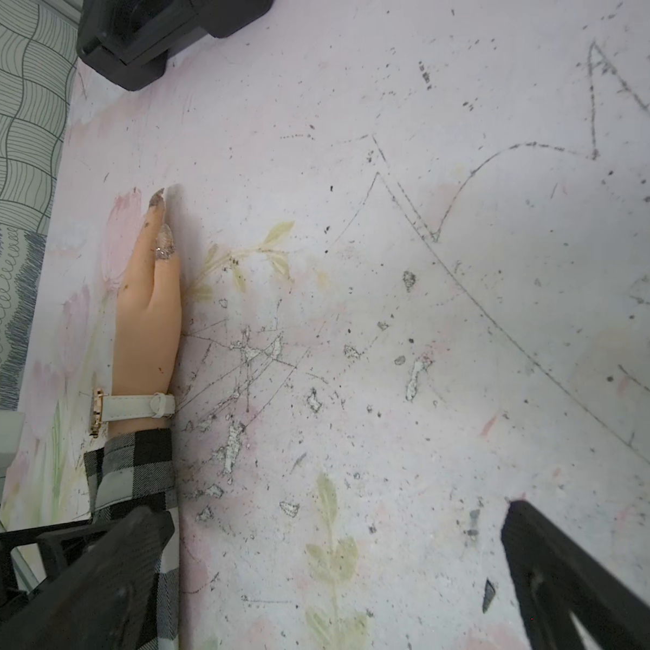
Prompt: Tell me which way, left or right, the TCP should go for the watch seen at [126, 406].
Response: Left for the watch seen at [126, 406].

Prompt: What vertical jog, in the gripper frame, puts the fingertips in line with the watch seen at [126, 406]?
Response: Shift 8.8 centimeters down.

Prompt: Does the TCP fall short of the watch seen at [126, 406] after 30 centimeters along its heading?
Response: No.

